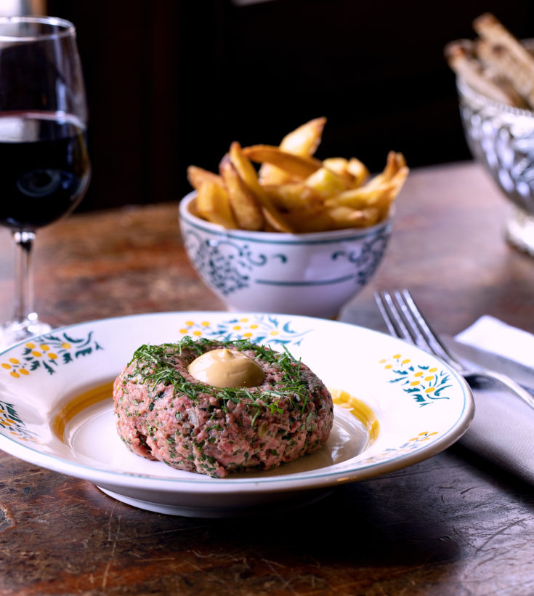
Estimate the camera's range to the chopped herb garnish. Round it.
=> About 24 in from the camera.
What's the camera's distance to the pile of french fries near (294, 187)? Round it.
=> Around 31 in.
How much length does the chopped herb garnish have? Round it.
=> Maybe 4 in.
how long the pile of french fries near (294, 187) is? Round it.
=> Looks like 5 in.
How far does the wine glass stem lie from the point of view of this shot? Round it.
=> Its depth is about 32 in.
